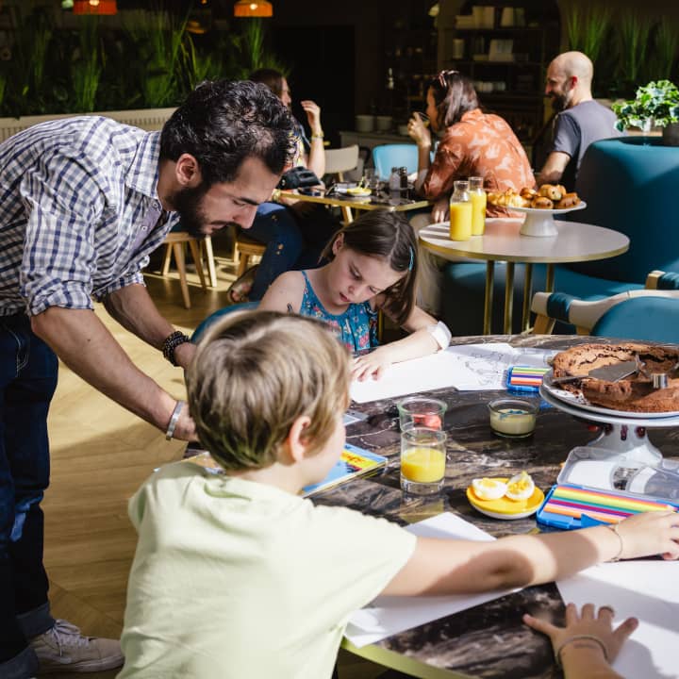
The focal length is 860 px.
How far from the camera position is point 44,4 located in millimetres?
9945

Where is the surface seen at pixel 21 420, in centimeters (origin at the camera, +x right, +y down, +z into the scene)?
(-73, 19, 197)

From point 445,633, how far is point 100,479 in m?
2.29

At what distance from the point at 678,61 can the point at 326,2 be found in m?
5.00

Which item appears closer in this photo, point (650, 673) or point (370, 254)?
point (650, 673)

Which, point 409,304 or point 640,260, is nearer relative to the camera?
point 409,304

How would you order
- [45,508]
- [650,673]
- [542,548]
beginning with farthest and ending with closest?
[45,508] → [542,548] → [650,673]

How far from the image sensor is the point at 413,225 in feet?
16.1

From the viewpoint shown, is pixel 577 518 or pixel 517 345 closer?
pixel 577 518

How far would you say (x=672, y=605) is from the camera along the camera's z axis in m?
1.09

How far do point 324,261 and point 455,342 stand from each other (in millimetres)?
1725

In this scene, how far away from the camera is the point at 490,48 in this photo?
9.00 m

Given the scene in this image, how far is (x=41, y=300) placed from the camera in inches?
60.0

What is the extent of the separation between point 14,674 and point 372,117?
809cm

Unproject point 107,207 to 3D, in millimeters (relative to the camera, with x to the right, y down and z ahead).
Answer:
(-440, -252, 1628)

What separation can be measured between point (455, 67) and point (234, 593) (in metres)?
9.17

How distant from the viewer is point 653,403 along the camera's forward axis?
4.72 ft

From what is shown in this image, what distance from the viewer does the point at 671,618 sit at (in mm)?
1070

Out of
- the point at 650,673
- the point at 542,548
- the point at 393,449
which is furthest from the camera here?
the point at 393,449

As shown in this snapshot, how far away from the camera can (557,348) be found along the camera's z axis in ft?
6.84

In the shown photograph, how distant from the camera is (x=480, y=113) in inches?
181

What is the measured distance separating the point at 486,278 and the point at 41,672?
2721 mm

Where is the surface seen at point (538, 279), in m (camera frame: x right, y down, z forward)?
(0.99, -0.30, 4.23)
